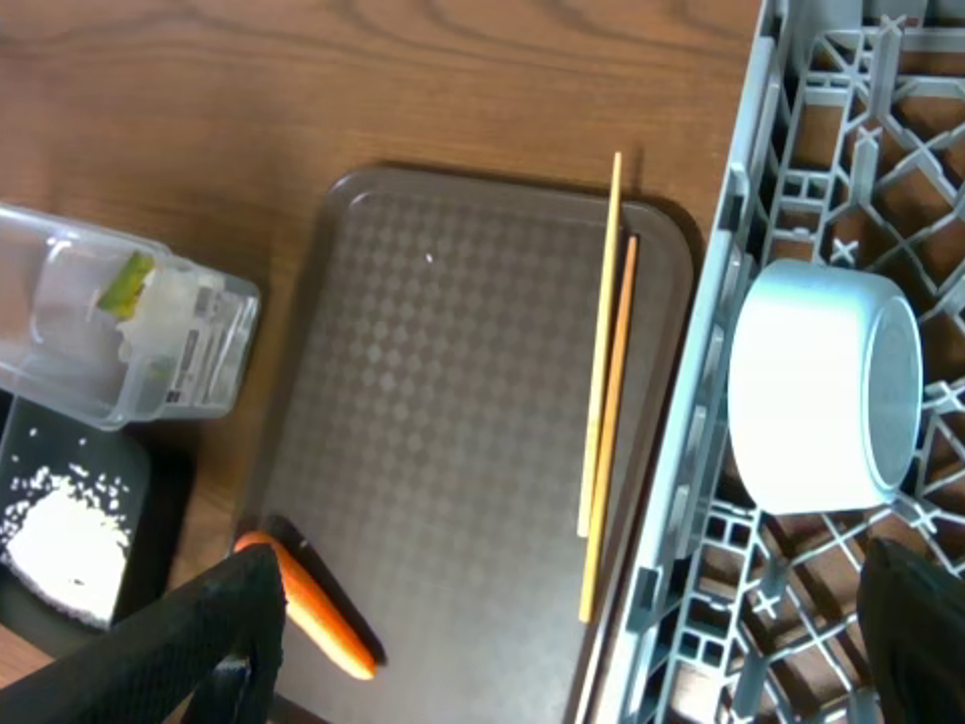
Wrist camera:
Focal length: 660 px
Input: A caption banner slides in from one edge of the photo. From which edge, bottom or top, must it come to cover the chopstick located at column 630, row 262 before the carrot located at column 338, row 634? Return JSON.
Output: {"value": "top"}
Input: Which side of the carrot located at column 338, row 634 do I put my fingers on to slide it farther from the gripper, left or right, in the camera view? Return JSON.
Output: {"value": "right"}
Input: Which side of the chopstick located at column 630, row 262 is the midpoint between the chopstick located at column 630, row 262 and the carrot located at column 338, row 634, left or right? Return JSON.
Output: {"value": "left"}
